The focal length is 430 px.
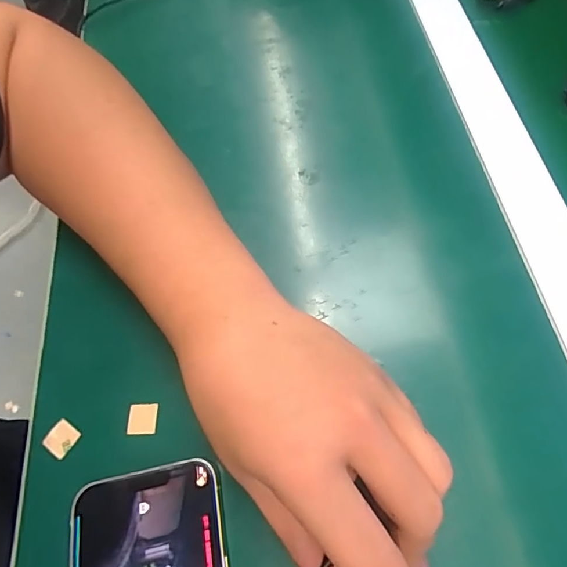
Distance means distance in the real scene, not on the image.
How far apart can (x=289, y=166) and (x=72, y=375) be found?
189 millimetres

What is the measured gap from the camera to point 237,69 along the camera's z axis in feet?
1.121

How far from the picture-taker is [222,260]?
225 millimetres

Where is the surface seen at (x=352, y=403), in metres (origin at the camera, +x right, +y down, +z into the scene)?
(0.027, 0.045, 0.169)

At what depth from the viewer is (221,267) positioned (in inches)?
8.76

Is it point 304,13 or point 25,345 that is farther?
point 25,345

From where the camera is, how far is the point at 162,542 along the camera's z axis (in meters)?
0.220

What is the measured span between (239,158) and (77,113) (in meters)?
0.109

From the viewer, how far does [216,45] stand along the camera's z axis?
1.174 feet

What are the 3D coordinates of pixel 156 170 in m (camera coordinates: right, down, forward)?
(-0.071, -0.065, 0.247)

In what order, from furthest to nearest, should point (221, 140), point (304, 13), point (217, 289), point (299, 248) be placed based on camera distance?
point (304, 13), point (221, 140), point (299, 248), point (217, 289)

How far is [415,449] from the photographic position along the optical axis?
7.06 inches

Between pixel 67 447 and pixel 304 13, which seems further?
pixel 304 13

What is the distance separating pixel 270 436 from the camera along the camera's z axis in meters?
0.170

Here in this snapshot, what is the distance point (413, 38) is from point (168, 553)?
1.281 ft

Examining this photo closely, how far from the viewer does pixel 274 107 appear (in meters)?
0.328

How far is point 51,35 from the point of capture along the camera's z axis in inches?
10.57

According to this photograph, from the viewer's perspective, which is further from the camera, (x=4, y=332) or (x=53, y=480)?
(x=4, y=332)

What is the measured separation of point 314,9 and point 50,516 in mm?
420

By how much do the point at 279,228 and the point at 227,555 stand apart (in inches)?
7.02

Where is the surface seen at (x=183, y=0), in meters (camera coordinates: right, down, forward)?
(-0.095, -0.270, 0.395)

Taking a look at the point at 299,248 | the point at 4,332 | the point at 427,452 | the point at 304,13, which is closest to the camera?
the point at 427,452

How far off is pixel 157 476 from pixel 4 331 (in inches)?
42.67
